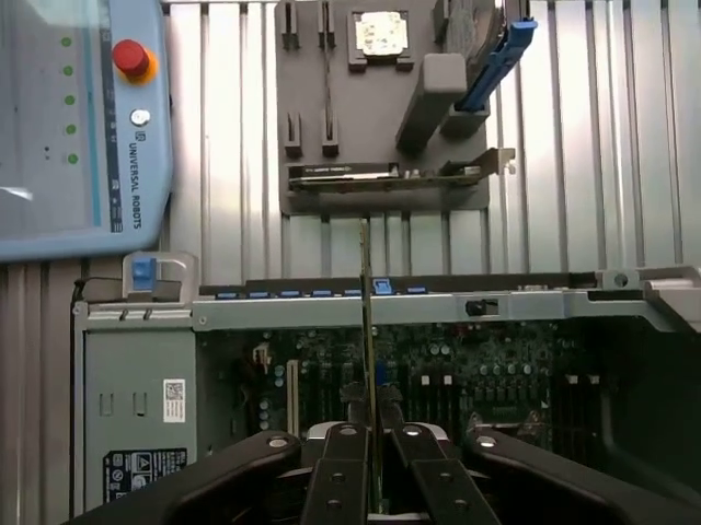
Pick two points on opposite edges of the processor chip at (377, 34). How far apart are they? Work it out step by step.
Actual size: about 4.9 cm
Opposite edges: (356, 34), (406, 34)
Size in the image = 406 - 356 = 50 px
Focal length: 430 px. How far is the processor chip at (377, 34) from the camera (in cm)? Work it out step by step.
Distance = focal length * actual size / size in the image = 430 * 4.9 / 50 = 42.1 cm
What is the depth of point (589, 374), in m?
0.399
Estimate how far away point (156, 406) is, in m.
0.257
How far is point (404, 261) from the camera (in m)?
0.430
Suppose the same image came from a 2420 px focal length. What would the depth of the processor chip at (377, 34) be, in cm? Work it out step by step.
Distance = focal length * actual size / size in the image = 2420 * 4.9 / 50 = 237.2 cm
